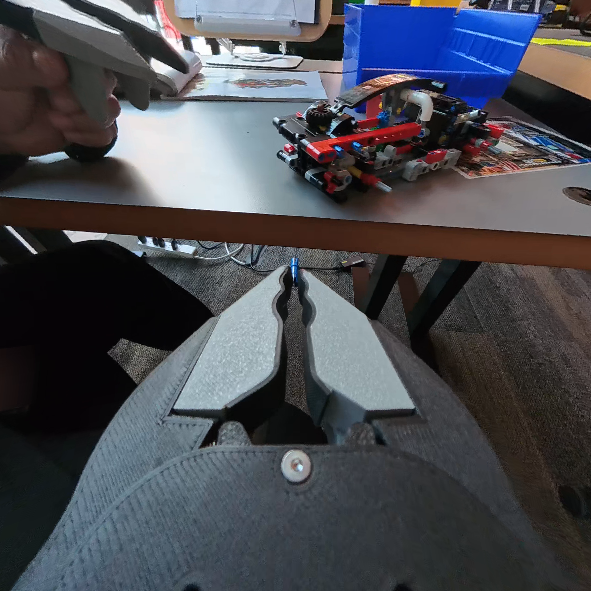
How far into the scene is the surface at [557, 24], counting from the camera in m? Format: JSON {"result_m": 0.577}
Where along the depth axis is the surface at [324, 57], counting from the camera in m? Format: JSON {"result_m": 1.487}
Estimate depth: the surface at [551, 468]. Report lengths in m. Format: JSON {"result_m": 0.668}
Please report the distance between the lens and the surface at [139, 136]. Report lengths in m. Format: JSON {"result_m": 0.298}
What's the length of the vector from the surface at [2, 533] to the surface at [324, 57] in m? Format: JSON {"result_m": 2.096}
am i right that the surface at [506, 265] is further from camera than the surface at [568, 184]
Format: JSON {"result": true}
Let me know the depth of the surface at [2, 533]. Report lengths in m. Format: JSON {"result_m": 0.165}
